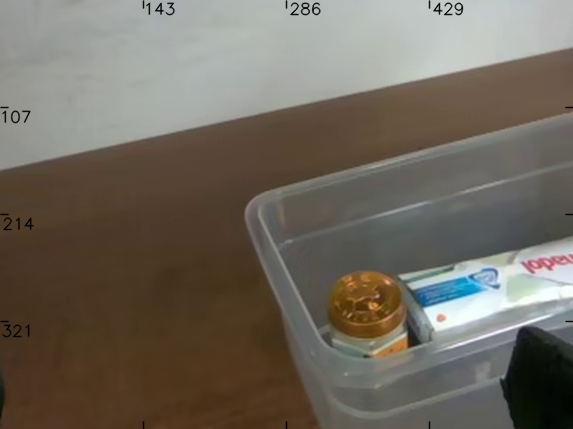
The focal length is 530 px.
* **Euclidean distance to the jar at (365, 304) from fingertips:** 7.5 inches
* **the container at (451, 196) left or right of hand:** Right
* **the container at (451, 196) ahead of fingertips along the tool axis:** 8.2 inches
